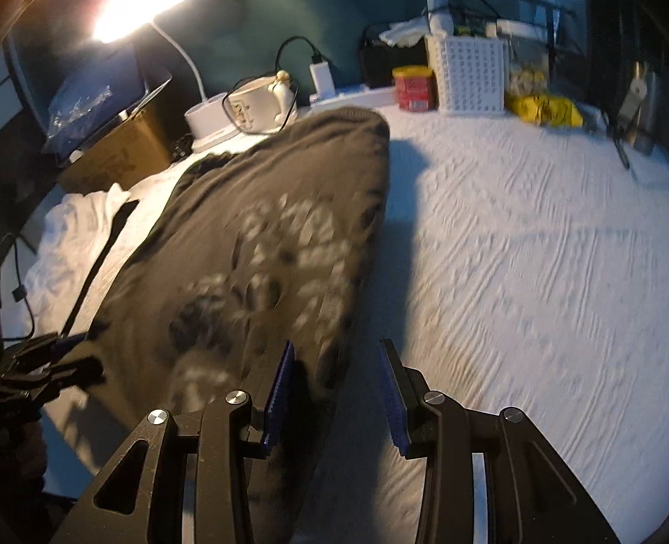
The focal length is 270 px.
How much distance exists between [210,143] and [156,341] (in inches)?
15.00

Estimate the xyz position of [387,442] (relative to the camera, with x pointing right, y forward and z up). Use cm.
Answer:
(2.6, 11.2, -8.3)

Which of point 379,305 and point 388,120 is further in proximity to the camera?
point 388,120

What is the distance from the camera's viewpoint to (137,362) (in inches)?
5.59

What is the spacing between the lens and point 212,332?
15.1cm

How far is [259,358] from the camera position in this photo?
13.6cm

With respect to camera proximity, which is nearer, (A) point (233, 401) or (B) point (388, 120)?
(A) point (233, 401)

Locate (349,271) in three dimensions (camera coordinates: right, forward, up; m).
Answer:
(0.009, 0.153, 0.001)

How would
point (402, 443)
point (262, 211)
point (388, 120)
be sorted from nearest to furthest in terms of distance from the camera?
1. point (402, 443)
2. point (262, 211)
3. point (388, 120)

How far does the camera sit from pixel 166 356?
0.145 meters

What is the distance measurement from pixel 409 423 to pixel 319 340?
6.7 centimetres

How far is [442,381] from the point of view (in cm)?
12.4

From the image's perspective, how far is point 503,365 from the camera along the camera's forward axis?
0.119m

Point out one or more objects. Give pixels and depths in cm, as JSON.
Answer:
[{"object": "red tin", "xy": [411, 91], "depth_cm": 29.5}, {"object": "lattice basket", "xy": [468, 72], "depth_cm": 23.9}, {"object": "white quilted cover", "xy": [514, 250], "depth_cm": 15.7}]

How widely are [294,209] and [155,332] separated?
0.134 meters

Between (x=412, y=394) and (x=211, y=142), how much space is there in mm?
481

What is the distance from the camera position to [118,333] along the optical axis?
153 mm

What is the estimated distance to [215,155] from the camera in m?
0.293
